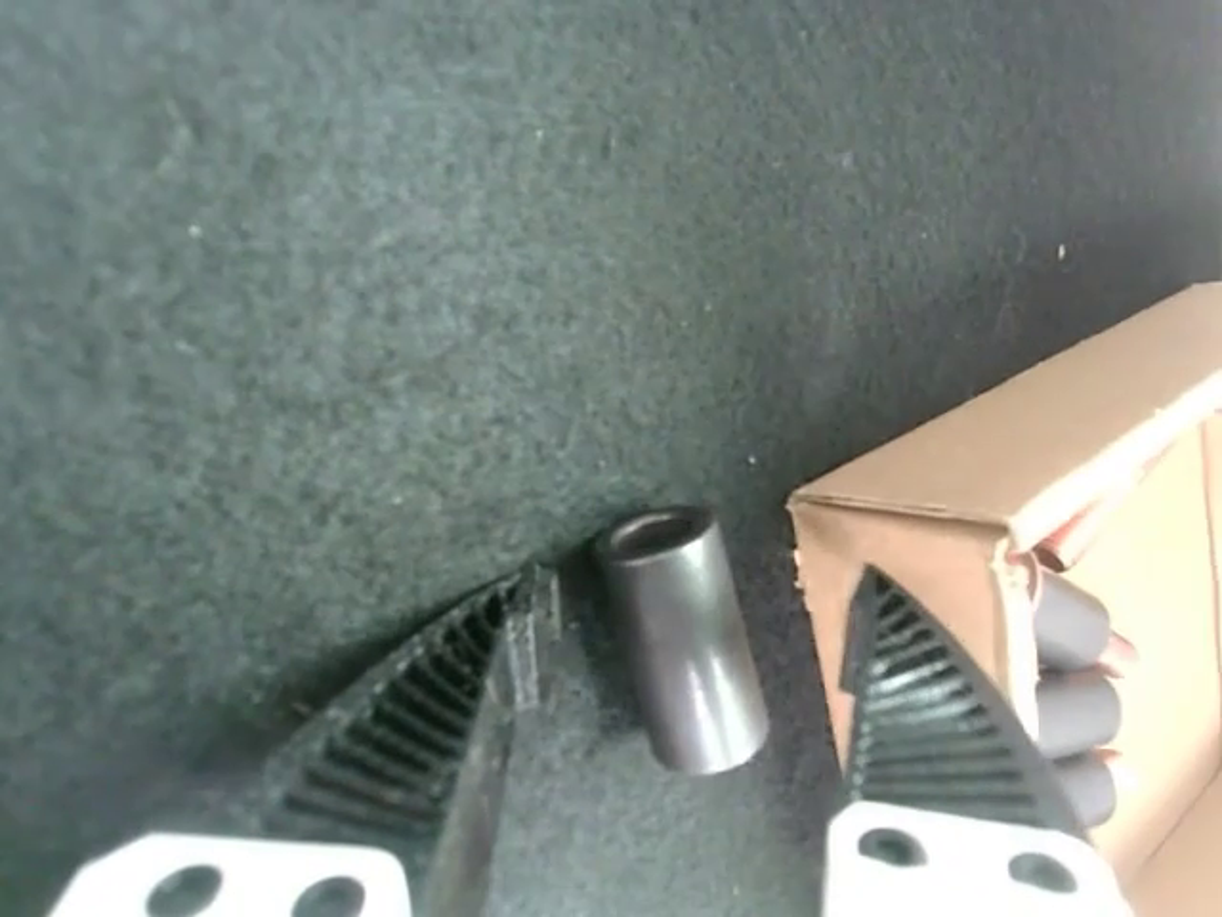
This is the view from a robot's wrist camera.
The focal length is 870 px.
Give your best guess for how wide the dark sleeve is. Report lengths in cm. Roughly is fine. Format: JSON -> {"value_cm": 2}
What's the physical length of the dark sleeve? Report lengths in cm. Roughly is fine. Format: JSON -> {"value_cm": 4}
Tell me how far it is between the dark sleeve near (x=686, y=648) and the cardboard box near (x=993, y=478). Report lengths in cm. Roughly is fine. Format: JSON -> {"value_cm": 6}
